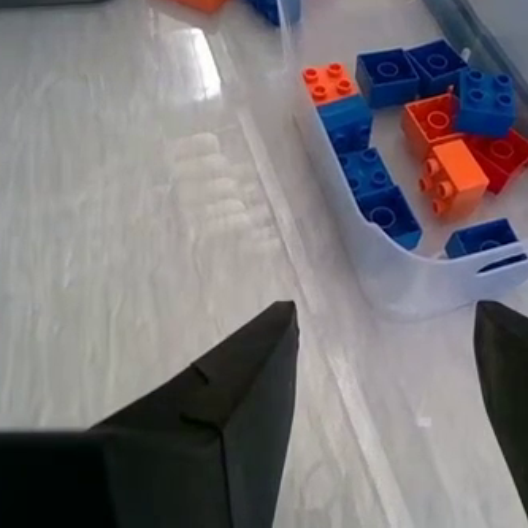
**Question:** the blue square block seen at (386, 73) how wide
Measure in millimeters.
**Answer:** 38 millimeters

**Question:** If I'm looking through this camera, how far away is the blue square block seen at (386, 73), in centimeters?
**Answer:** 33.2 centimeters

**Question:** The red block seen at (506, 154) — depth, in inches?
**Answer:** 11.9 inches

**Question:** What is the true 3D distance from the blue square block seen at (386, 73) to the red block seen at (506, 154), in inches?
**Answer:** 3.7 inches

